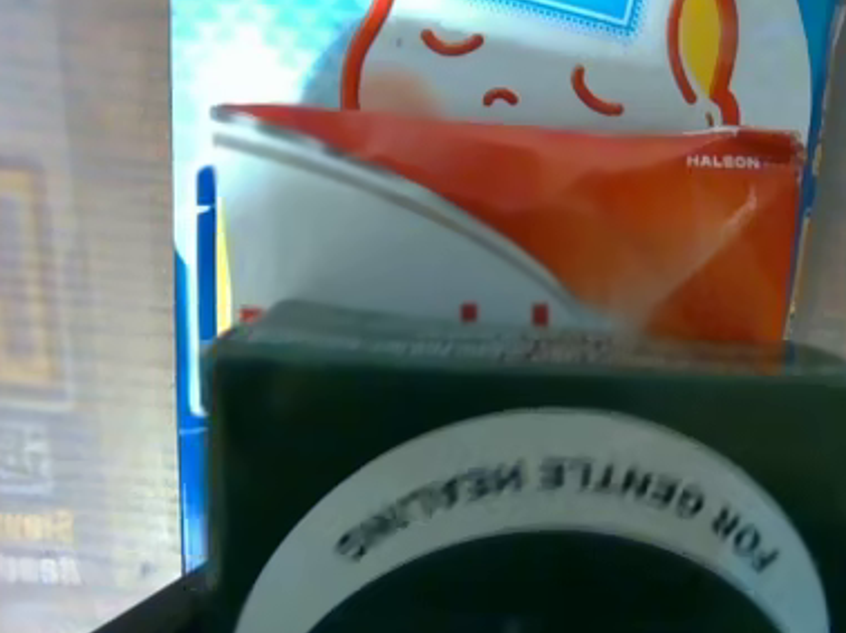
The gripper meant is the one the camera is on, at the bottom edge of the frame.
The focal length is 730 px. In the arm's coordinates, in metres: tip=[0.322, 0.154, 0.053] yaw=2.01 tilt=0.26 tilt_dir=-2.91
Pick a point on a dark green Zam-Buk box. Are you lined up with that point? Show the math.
Dark green Zam-Buk box: pixel (547, 520)
Going straight down, the gripper lands at: (531, 612)
Gap right in the image ≈ 0.000 m
Gap up in the image ≈ 0.024 m
Image right, in the arm's axes = (cos(yaw), sin(yaw)) = (cos(2.01), sin(2.01)) = (-0.425, 0.905)
Image up, in the arm's axes = (-sin(yaw), cos(yaw)) = (-0.905, -0.425)
Move = gap right × image right + gap up × image up = 0.000 × (-0.425, 0.905) + 0.024 × (-0.905, -0.425) = (-0.022, -0.010) m
Target = tip + move = (0.322, 0.154) + (-0.022, -0.010) = (0.300, 0.144) m
Distance to move = √((-0.022)² + (-0.010)²) = 0.024 m
Lined up (within 0.02 m)? 0.024 ≥ 0.02, so no
